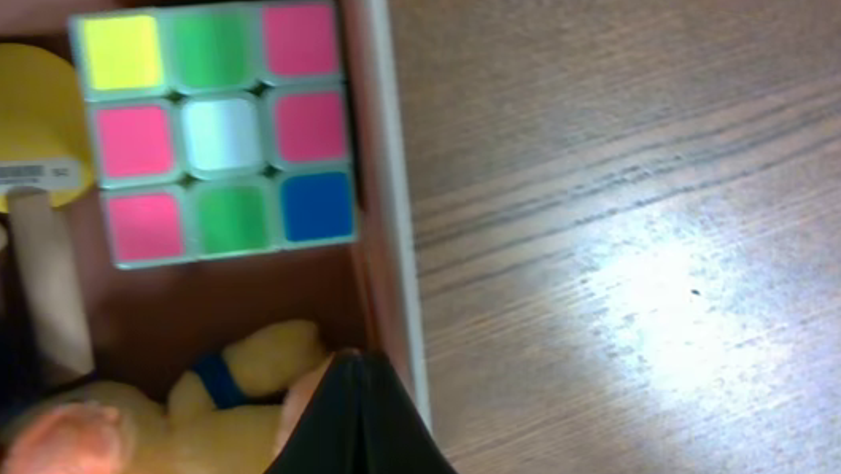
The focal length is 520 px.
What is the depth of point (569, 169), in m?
0.19
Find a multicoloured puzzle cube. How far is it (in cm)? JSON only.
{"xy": [213, 83], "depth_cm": 11.6}
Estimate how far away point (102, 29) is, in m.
0.11
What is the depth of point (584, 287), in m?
0.20
